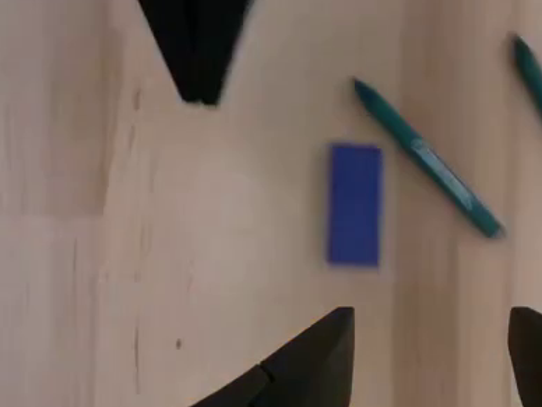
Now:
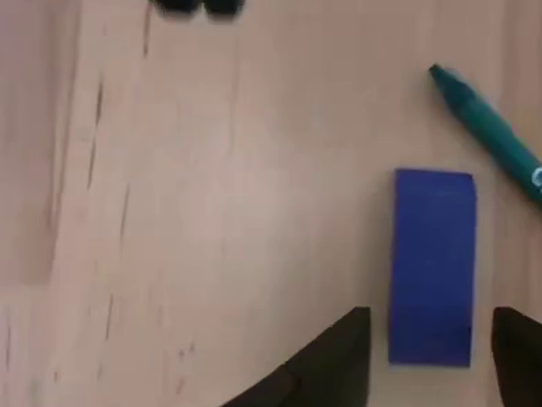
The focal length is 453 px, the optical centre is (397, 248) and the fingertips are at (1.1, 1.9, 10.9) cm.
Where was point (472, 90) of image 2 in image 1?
[378, 93]
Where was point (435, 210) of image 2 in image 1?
[356, 170]
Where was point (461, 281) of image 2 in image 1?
[372, 213]
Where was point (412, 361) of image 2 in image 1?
[343, 261]
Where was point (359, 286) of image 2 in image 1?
[307, 217]
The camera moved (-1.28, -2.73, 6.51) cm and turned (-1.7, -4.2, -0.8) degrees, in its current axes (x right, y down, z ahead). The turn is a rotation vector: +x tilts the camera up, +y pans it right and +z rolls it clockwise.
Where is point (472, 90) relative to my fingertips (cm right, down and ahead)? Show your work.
In image 1: (378, 93)
Lens distortion: small
With the camera's turn undone = (378, 93) rotated by (1.7, 4.2, 0.8) degrees = (413, 78)
Disparity in x = 413 − 472 = -59 px
Pixels from centre = 413 − 397 = 16 px
Depth = (focal length × move right − pixels from centre × move ahead) / disparity = (453 × (-1.28) − 16 × 6.51) / (-59) = (-579.84 − 104.16) / (-59) = -684 / (-59) = 11.6 cm
Right of the camera = (x − centre x) × depth / focal length = (472 − 397) × 11.6 / 453 = 1.9 cm
Down from the camera = (y − centre y) × depth / focal length = (90 − 248) × 11.6 / 453 = -4.0 cm
Offset = (right, down, depth) − fingertips = (1.9, -4.0, 11.6) − (1.1, 1.9, 10.9) = (0.8, -5.9, 0.7) cm
Is that point where the fingertips would close? no
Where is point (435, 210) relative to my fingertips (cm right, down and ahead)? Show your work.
In image 1: (356, 170)
Lens distortion: small
With the camera's turn undone = (356, 170) rotated by (1.7, 4.2, 0.8) degrees = (390, 156)
Disparity in y = 156 − 210 = -54 px
Pixels from centre = 156 − 248 = -92 px
Depth = (focal length × move down − pixels from centre × move ahead) / disparity = (453 × (-2.73) − (-92) × 6.51) / (-54) = (-1236.69 − (-598.92)) / (-54) = -637.77 / (-54) = 11.8 cm
Right of the camera = (x − centre x) × depth / focal length = (435 − 397) × 11.8 / 453 = 1.0 cm
Down from the camera = (y − centre y) × depth / focal length = (210 − 248) × 11.8 / 453 = -1.0 cm
Offset = (right, down, depth) − fingertips = (1.0, -1.0, 11.8) − (1.1, 1.9, 10.9) = (-0.1, -2.9, 0.9) cm
Is that point where the fingertips would close? no
